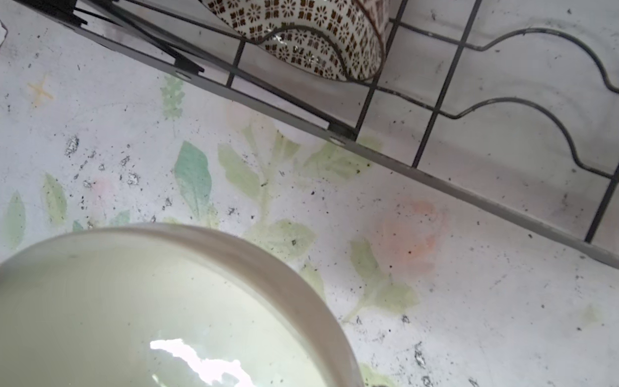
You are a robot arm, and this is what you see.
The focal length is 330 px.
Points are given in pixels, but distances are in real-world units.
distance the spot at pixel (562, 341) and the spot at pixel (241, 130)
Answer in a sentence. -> A straight line from the spot at pixel (562, 341) to the spot at pixel (241, 130) would be 23 cm long.
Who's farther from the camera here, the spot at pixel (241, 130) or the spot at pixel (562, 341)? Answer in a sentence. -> Comparing the spot at pixel (562, 341) and the spot at pixel (241, 130), the more distant object is the spot at pixel (241, 130).
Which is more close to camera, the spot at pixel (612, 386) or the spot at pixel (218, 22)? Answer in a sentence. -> Depth-wise, of the spot at pixel (612, 386) and the spot at pixel (218, 22), the nearer is the spot at pixel (612, 386).
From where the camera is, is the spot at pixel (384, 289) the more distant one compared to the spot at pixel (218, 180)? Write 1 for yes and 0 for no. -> 0
